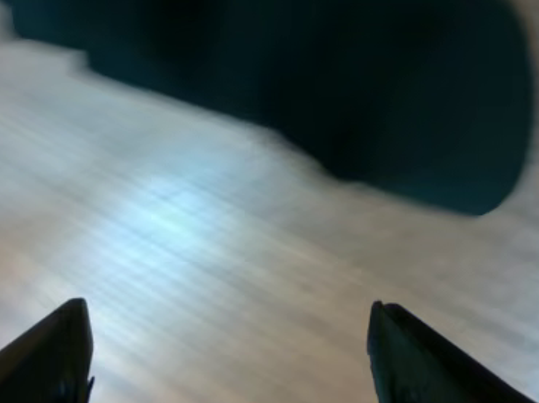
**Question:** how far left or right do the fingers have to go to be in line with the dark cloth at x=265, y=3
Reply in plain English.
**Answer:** Should be 0.4 inches right.

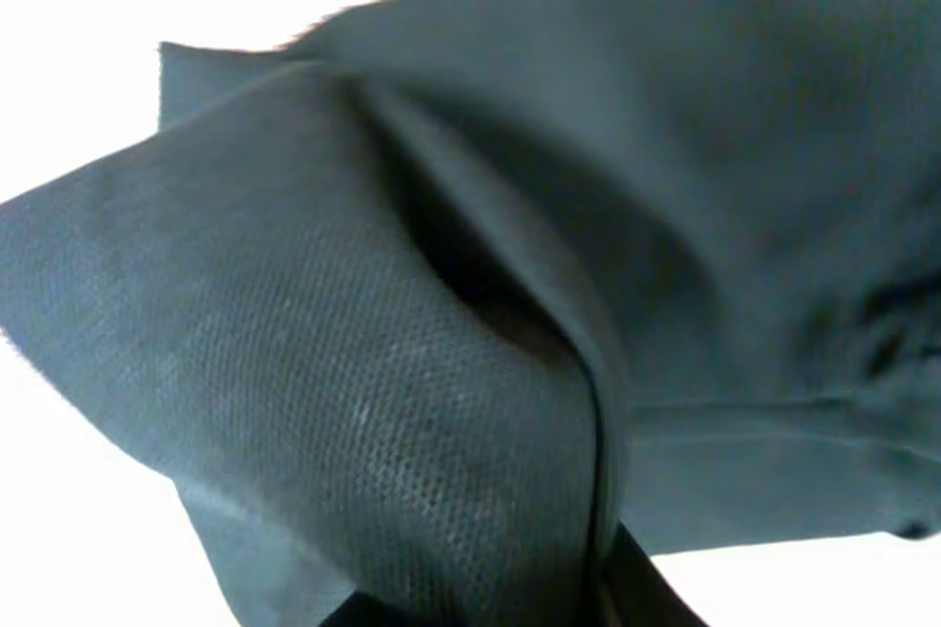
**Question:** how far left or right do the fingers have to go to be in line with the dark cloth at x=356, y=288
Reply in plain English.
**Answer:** Should be 1.0 inches left.

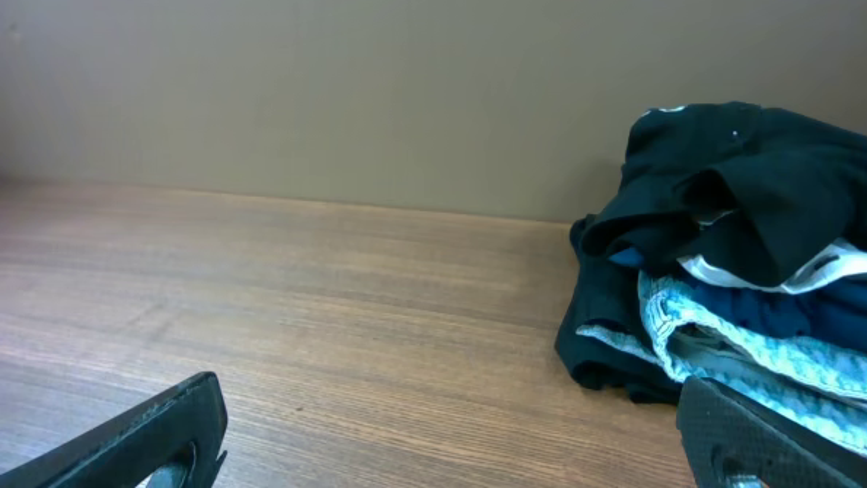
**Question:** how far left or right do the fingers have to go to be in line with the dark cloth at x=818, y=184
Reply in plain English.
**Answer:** Should be 8.3 inches right.

